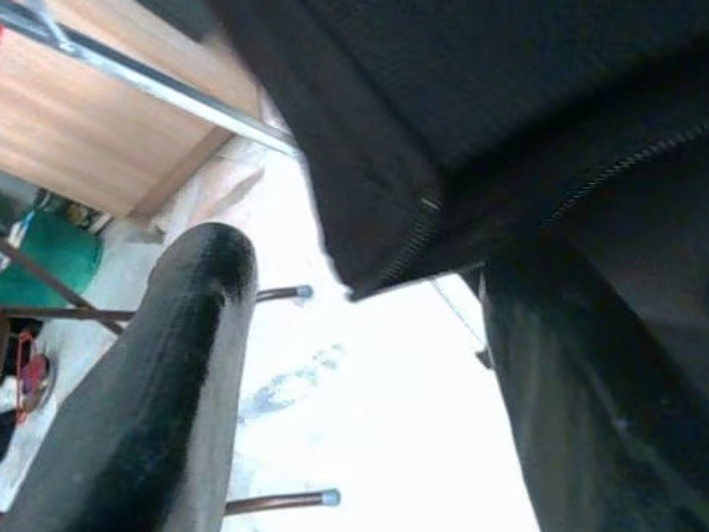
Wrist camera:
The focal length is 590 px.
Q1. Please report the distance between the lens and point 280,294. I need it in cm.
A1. Depth: 110.4 centimetres.

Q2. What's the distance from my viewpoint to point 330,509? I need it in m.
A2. The camera is 0.950 metres from point 330,509.

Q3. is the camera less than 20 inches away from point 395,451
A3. No

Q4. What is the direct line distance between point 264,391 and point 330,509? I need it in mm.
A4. 270 millimetres or so.

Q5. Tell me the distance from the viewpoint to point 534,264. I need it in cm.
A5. Close to 7.9 centimetres.

